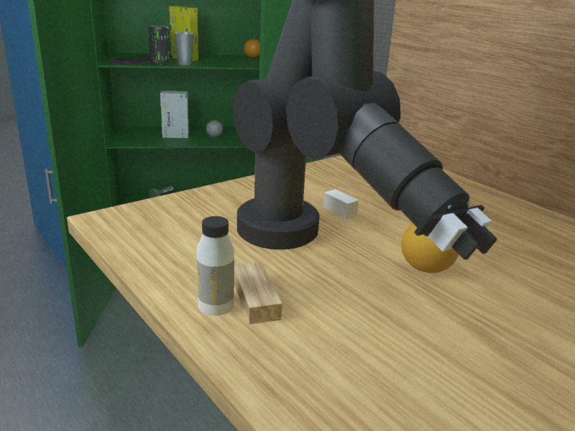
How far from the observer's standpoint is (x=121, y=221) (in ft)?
2.85

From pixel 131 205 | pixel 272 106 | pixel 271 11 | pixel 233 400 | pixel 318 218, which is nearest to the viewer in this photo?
pixel 233 400

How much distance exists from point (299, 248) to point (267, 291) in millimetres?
160

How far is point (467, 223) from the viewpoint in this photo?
0.59m

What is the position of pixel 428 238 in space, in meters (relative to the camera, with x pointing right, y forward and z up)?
(0.186, 0.731, -0.031)

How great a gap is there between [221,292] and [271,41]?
1142 millimetres

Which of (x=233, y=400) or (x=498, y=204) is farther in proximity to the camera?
(x=498, y=204)

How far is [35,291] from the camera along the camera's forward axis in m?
2.11

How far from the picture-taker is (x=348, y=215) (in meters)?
0.92

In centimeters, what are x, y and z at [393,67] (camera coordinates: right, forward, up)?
(23.0, 119.9, 32.0)

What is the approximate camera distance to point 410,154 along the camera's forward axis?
59.7cm

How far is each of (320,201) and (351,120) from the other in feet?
1.15

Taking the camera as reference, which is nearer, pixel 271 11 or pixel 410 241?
pixel 410 241

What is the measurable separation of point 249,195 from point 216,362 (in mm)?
444

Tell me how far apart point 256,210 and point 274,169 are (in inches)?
3.16

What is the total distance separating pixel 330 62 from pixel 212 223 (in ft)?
0.75

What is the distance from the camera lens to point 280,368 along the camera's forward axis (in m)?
0.58

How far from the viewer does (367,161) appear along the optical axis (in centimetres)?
62.1

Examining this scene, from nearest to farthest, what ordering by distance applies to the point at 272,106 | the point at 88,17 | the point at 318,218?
the point at 272,106, the point at 318,218, the point at 88,17

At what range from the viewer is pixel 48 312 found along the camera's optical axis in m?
2.00

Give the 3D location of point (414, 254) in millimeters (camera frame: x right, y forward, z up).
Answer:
(170, 742, -53)

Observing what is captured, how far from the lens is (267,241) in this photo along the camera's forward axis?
31.56 inches
